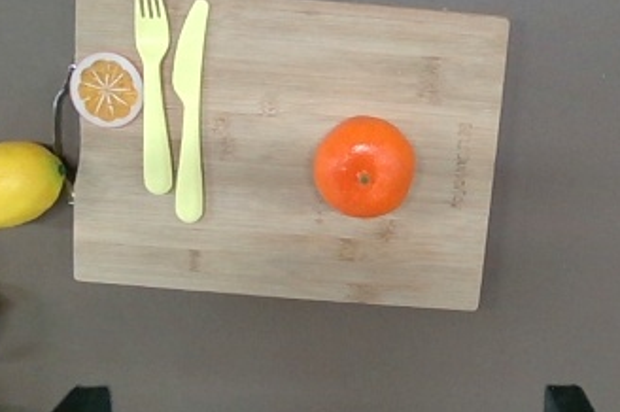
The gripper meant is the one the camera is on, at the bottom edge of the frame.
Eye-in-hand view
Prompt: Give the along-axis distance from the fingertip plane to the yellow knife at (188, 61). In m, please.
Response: 0.404 meters

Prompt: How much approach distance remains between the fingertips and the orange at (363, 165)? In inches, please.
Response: 14.2 inches

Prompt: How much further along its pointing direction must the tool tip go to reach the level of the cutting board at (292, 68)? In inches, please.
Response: 16.1 inches

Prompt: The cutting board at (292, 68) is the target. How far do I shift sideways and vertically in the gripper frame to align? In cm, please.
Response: 5.5 centimeters to the left, 7.0 centimeters up

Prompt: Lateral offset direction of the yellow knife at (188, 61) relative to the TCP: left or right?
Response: left

